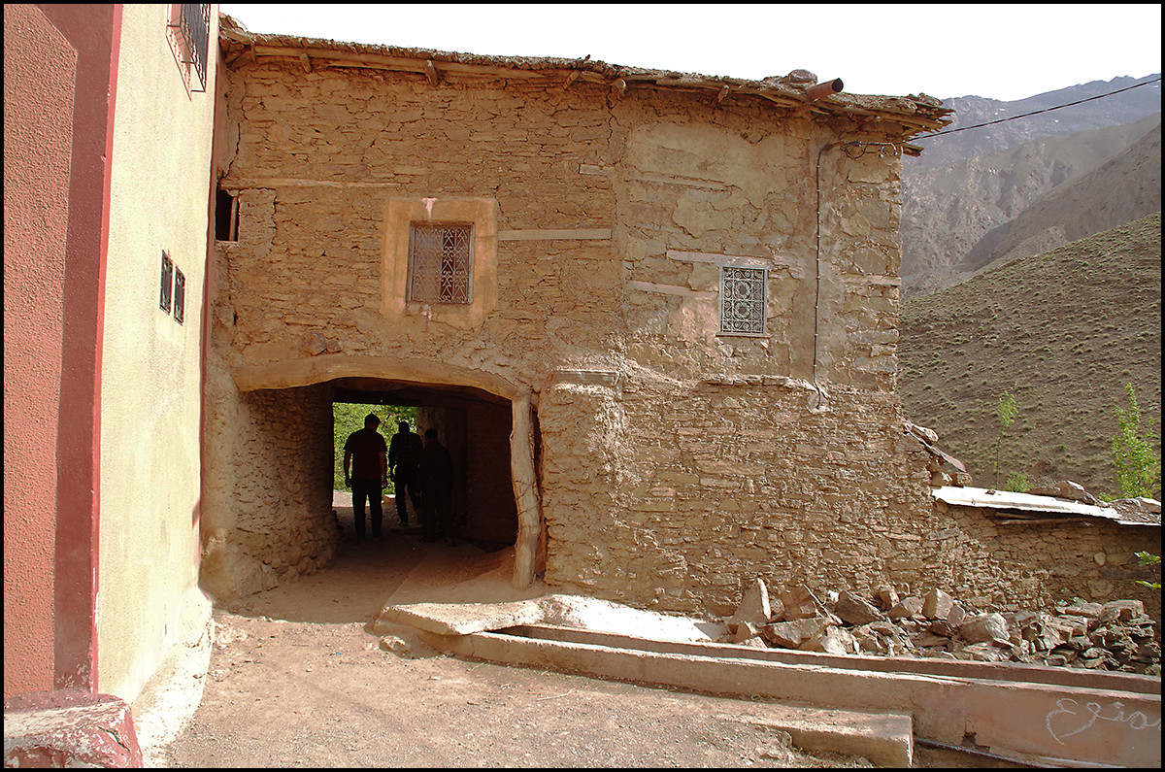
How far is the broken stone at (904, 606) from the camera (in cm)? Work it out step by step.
Edge pixels: (890, 616), (924, 599)
Physical size ≈ 37.3 cm
Size in the image = √((924 − 890)² + (616 − 599)²) = 38 px
Focal length ≈ 790 px
Distance = focal length × physical size / size in the image = 790 × 37.3 / 38 = 775.4 cm
